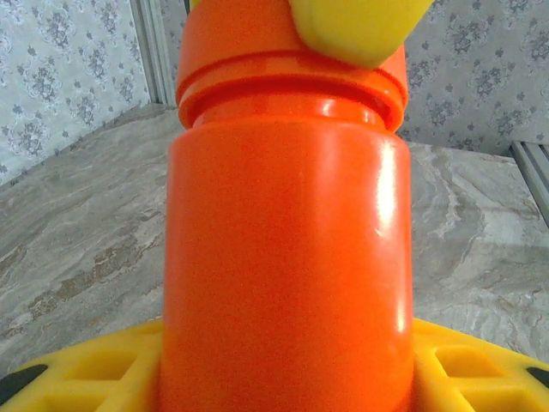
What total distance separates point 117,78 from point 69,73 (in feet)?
0.37

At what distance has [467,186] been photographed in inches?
19.34

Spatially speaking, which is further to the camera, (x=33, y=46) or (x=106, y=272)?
(x=33, y=46)

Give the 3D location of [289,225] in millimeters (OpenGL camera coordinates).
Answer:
(2, -3, -51)

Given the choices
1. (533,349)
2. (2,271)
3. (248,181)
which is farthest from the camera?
(2,271)

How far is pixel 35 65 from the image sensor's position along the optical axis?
0.49 metres

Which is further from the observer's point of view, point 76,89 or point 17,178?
point 76,89

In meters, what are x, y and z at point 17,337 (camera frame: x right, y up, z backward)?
(-0.227, -0.114, -0.290)

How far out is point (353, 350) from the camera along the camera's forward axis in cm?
5.2

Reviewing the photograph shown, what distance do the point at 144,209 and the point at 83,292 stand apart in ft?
0.43

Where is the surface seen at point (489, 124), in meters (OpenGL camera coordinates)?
(0.388, 0.150, -0.613)

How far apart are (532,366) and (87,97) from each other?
0.69m

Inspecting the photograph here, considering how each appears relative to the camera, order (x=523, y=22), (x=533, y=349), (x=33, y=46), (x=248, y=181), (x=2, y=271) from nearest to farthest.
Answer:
1. (x=248, y=181)
2. (x=533, y=349)
3. (x=2, y=271)
4. (x=33, y=46)
5. (x=523, y=22)

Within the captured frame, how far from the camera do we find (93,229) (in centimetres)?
40.0

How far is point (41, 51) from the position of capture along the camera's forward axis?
1.628ft

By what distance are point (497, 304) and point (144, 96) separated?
737 mm

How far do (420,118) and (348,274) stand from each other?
671 mm

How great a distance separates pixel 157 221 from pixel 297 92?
39.1cm

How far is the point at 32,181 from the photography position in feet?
1.56

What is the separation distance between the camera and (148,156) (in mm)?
538

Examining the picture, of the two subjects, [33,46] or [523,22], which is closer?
[33,46]

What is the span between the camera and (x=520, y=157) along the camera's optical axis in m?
0.57

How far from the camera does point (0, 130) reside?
0.46 meters
